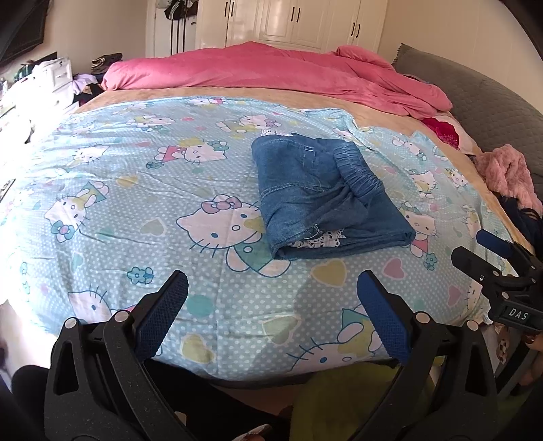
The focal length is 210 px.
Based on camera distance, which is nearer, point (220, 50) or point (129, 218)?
point (129, 218)

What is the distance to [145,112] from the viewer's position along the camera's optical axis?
16.49 inches

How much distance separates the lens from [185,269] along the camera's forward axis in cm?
17.5

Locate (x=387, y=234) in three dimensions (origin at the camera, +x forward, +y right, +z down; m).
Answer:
(0.210, 0.131, 0.020)

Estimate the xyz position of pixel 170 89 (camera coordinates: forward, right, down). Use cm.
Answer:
(58.3, -36.0, -45.3)

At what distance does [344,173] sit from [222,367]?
0.768ft

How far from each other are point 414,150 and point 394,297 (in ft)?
1.82

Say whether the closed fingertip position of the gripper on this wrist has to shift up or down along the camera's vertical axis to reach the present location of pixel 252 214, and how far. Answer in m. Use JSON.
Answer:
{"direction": "up", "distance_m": 0.037}

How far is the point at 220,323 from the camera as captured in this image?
0.15 m

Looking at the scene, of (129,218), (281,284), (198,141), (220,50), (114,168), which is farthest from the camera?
(220,50)

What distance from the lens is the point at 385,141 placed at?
0.46m

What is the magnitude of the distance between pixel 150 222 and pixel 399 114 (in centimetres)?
112.0

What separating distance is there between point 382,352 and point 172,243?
0.25m

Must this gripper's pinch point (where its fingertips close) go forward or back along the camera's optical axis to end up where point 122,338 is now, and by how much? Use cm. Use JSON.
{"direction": "back", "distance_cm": 8.0}

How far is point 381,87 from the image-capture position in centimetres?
85.5

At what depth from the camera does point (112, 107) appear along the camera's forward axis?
45.1cm

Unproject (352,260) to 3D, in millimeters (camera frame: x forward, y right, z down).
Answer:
(203, 84, 46)

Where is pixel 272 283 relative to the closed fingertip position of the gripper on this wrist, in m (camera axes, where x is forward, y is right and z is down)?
(0.049, 0.001, 0.025)

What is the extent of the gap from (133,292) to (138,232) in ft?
0.23

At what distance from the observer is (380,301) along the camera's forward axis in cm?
8.2

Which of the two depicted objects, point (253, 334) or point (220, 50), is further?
point (220, 50)

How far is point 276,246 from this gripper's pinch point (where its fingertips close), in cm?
4.9

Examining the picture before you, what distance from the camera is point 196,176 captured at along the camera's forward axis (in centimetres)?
26.9

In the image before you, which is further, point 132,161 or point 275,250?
point 132,161

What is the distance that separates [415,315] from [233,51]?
1.07 metres

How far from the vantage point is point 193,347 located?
140mm

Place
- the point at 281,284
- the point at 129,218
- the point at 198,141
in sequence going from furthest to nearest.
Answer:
the point at 198,141, the point at 129,218, the point at 281,284
